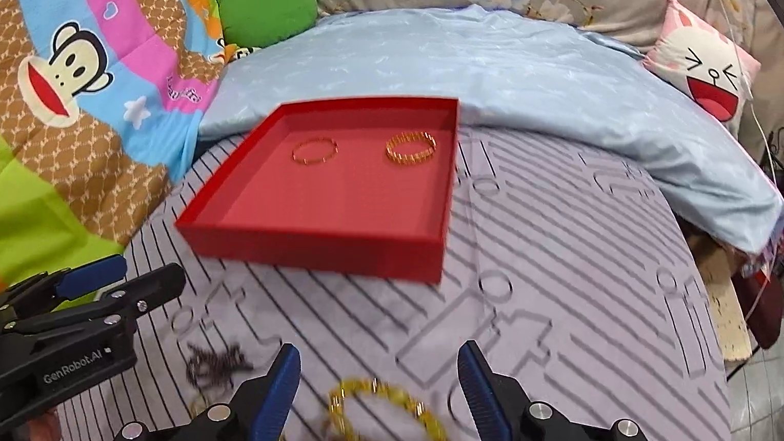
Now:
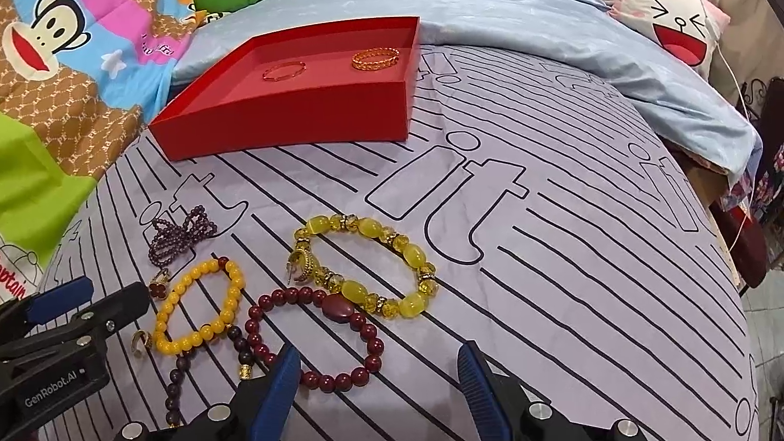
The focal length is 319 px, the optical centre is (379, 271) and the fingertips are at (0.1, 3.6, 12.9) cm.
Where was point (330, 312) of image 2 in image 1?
out of view
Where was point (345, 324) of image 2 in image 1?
out of view
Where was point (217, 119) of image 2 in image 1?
[248, 237]
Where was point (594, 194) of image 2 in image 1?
[612, 351]
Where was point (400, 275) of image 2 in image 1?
out of view
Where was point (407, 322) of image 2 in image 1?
out of view
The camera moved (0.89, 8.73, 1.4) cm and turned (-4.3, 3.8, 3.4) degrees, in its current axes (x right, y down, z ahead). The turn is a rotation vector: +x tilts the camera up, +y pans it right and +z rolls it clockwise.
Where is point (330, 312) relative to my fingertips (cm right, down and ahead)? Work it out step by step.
Match in image 1: out of view, so can't triangulate
Depth ≈ 15.3 cm
Right of the camera = (x − centre x) × depth ÷ focal length = (330 − 379) × 15.3 ÷ 319 = -2.4 cm
Down from the camera = (y − centre y) × depth ÷ focal length = (312 − 271) × 15.3 ÷ 319 = 2.0 cm
Offset = (right, down, depth) − fingertips = (-2.4, 2.0, 15.3) − (0.1, 3.6, 12.9) = (-2.5, -1.6, 2.4) cm
If I closed now, would that point be between the fingertips? no
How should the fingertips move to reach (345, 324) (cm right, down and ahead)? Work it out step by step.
Match in image 1: out of view, so can't triangulate
Depth ≈ 15.4 cm
Right of the camera = (x − centre x) × depth ÷ focal length = (345 − 379) × 15.4 ÷ 319 = -1.6 cm
Down from the camera = (y − centre y) × depth ÷ focal length = (324 − 271) × 15.4 ÷ 319 = 2.6 cm
Offset = (right, down, depth) − fingertips = (-1.6, 2.6, 15.4) − (0.1, 3.6, 12.9) = (-1.7, -1.0, 2.5) cm
If I closed now, would that point be between the fingertips? no
